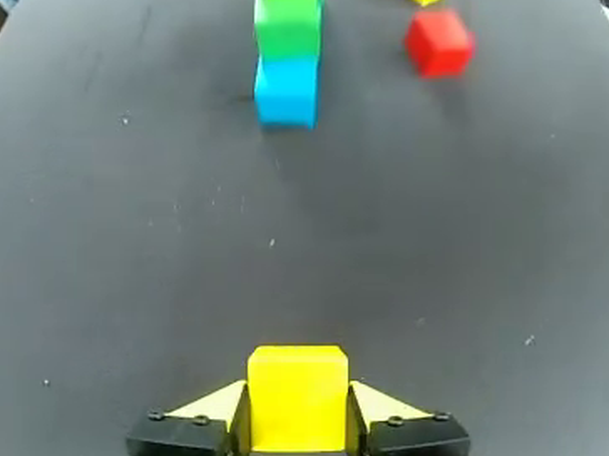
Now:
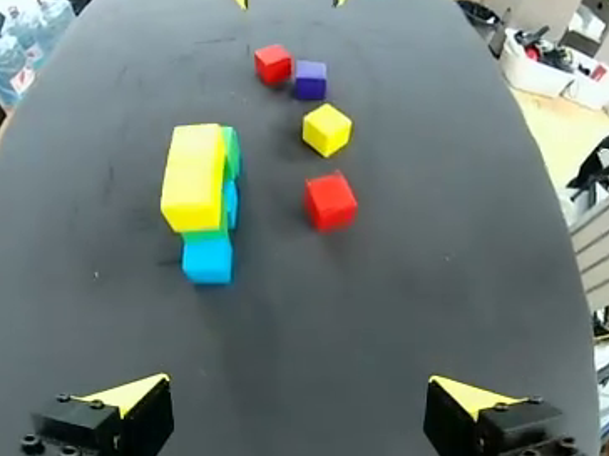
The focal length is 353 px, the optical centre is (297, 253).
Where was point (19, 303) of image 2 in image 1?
[21, 172]
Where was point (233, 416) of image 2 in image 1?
[314, 306]
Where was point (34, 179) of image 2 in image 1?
[51, 36]
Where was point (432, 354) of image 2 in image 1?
[553, 243]
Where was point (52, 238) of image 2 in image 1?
[70, 89]
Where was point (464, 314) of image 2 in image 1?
[581, 202]
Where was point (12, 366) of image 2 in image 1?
[7, 254]
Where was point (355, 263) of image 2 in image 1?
[469, 119]
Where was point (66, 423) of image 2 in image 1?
on the gripper
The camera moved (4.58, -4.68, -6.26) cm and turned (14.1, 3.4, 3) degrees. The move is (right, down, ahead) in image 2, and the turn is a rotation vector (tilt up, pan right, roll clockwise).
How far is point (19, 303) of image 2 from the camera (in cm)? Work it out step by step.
Match in image 1: (21, 172)
Lens distortion: too large to triangulate
Depth by eye ≈ 25.0 cm
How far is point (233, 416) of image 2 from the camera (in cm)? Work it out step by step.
Match in image 1: (314, 306)
Lens distortion: too large to triangulate
Depth by eye ≈ 22.5 cm
